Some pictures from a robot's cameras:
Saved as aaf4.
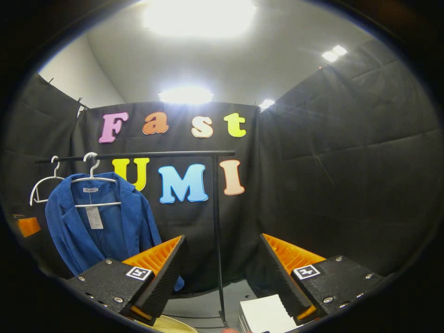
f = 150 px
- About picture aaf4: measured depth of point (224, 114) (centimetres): 135
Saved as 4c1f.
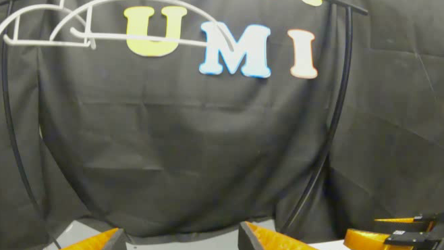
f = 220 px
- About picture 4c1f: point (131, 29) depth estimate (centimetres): 97
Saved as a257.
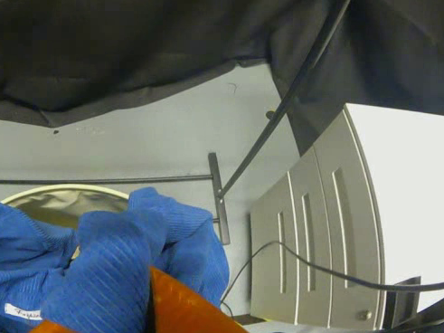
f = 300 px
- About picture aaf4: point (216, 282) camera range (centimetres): 96
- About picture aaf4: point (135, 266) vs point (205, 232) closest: point (135, 266)
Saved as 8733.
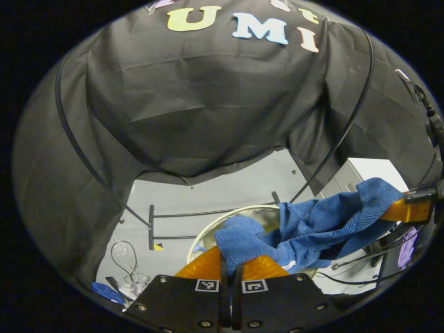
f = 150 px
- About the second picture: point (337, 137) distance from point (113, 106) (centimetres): 127
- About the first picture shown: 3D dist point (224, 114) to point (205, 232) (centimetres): 119
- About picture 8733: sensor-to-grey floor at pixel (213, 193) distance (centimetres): 95
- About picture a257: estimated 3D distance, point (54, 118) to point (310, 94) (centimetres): 108
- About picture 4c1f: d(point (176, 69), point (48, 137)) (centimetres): 85
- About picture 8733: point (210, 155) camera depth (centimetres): 98
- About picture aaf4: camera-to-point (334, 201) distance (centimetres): 53
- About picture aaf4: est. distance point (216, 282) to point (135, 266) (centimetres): 141
